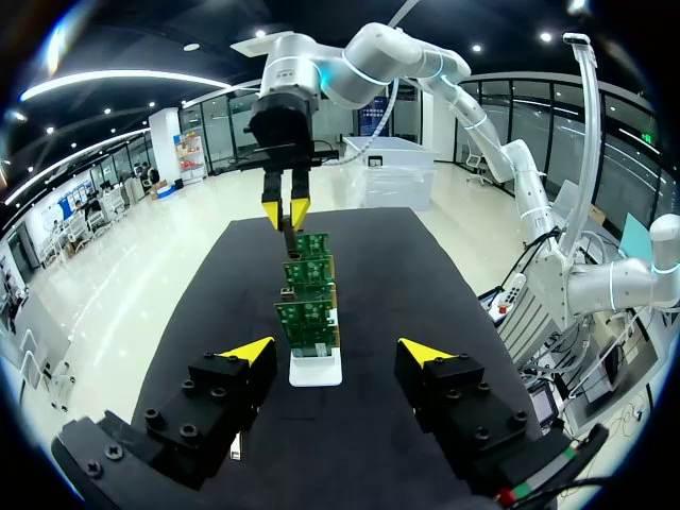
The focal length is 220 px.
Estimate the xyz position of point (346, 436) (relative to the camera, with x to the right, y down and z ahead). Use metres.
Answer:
(0.006, 0.237, 0.230)

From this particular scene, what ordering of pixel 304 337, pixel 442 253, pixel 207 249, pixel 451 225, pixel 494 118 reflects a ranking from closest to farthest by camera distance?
pixel 304 337
pixel 442 253
pixel 207 249
pixel 451 225
pixel 494 118

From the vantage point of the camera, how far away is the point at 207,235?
2.405 metres

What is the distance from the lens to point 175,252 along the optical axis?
7.035 feet

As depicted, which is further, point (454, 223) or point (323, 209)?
point (323, 209)

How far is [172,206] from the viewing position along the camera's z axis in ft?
11.763

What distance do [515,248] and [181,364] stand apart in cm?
278.8

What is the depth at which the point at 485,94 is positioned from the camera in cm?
318.5

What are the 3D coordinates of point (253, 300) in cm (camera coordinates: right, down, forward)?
(-19.2, 8.9, 45.2)

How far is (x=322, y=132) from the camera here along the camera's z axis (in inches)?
183.72

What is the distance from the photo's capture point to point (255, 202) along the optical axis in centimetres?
312.3

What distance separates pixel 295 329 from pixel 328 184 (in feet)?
11.381

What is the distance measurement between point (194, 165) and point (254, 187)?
8.375ft

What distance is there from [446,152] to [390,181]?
3.582 metres

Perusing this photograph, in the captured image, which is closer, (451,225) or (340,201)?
(451,225)

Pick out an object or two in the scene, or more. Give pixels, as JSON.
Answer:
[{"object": "slim dark module", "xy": [291, 247]}]

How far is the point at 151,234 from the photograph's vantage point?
2635 mm

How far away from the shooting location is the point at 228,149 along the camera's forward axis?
4.722m
